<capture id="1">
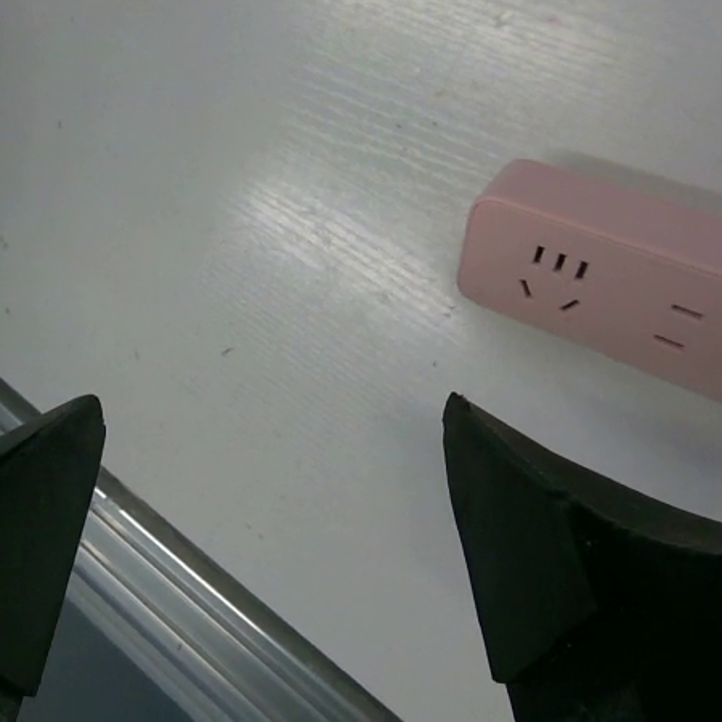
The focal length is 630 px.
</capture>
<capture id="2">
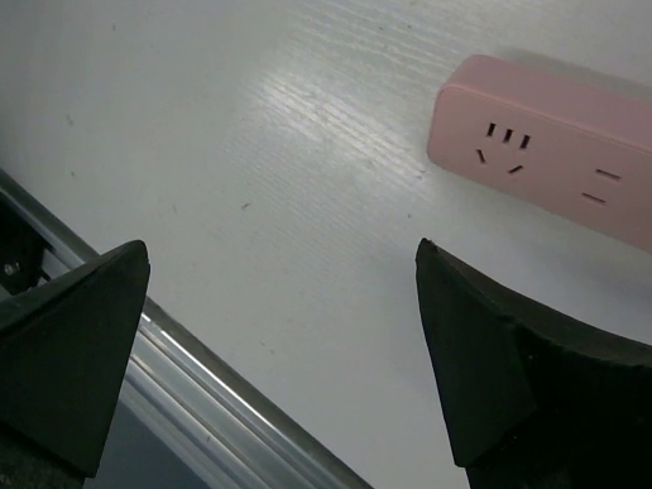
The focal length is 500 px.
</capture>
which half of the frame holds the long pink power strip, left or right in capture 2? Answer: right
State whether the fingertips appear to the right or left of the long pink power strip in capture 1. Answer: left
